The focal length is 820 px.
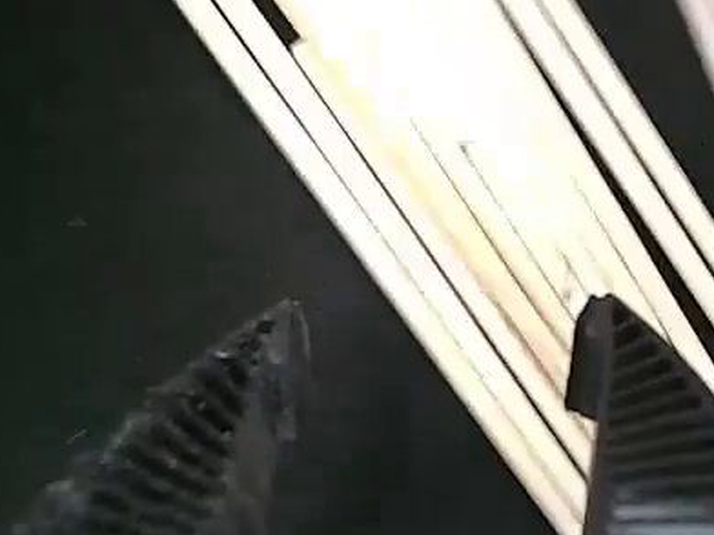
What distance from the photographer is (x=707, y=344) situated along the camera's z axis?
8.03 inches

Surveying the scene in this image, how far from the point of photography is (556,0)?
0.175 m

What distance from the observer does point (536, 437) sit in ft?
0.655

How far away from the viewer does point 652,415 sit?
10.3 centimetres

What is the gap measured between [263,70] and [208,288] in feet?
0.153

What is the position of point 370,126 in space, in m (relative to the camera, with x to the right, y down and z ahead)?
(0.003, -0.030, 0.173)

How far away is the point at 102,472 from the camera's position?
0.316 feet

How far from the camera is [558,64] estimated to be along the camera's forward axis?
17.8 cm

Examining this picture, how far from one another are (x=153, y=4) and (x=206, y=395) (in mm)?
85

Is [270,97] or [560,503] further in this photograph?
[560,503]

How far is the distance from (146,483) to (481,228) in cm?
10.7

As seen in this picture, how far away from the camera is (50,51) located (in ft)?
0.513

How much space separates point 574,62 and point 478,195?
1.42 inches

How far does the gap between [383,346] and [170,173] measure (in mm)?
60

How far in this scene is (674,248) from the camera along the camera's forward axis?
0.641ft

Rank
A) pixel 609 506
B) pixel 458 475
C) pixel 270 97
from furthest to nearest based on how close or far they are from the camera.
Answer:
pixel 458 475
pixel 270 97
pixel 609 506

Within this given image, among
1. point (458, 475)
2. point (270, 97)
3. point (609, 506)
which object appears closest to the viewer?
point (609, 506)

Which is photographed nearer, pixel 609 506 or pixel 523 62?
pixel 609 506

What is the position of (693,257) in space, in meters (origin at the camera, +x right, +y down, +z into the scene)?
(0.080, -0.002, 0.197)

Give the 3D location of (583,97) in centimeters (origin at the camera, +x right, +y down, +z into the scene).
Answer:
(5.0, -3.8, 18.1)

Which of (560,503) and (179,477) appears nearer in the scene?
(179,477)

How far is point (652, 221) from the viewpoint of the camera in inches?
7.58

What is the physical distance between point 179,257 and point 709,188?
123mm
